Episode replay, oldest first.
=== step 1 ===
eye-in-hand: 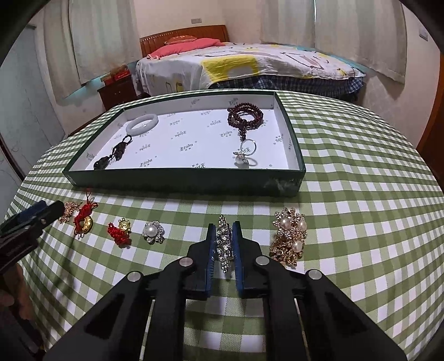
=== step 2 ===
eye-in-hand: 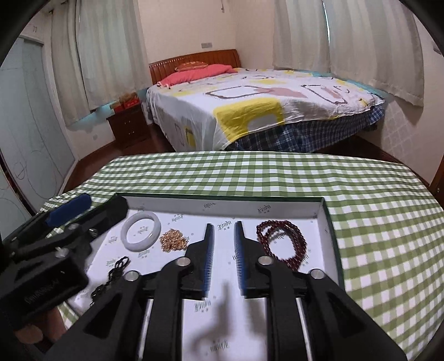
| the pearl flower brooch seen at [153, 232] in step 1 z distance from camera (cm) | 14 |
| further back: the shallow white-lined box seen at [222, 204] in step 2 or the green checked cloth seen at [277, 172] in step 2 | green checked cloth |
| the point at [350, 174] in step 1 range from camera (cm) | 16 |
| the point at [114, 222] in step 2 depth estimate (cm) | 10 |
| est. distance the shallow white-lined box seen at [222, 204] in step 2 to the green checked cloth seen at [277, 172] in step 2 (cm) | 15 |
